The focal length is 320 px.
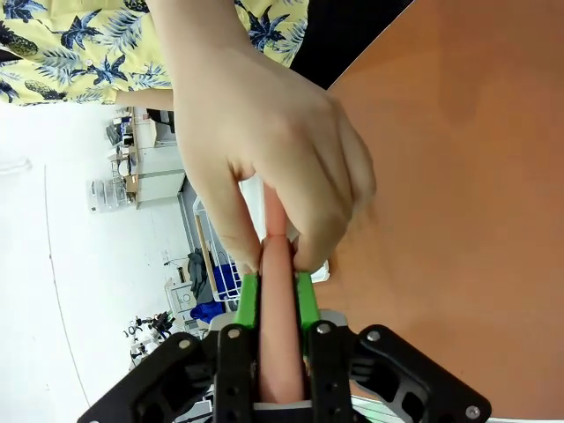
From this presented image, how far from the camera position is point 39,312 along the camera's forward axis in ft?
13.136

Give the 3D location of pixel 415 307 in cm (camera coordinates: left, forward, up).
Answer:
(-20.8, 45.9, -14.1)

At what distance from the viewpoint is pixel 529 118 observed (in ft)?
0.870

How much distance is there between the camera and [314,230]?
17.2 cm

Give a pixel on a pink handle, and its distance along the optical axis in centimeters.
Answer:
[276,334], 11.2 centimeters

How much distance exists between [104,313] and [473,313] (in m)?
5.454

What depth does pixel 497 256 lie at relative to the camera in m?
0.330

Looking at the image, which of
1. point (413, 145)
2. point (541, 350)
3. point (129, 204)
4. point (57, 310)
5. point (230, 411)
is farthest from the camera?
point (129, 204)

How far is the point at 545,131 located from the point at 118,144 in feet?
16.764

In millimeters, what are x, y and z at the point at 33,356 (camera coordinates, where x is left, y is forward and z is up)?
(4079, 3711, -2280)

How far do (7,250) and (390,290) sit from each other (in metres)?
6.022

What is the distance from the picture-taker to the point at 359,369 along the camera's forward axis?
3.88 inches

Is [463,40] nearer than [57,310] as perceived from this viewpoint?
Yes

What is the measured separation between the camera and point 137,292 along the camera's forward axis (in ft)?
16.070

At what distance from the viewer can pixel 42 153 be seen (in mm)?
4481

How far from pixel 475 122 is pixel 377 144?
0.565 ft

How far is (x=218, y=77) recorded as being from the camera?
0.169 meters

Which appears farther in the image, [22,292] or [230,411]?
[22,292]
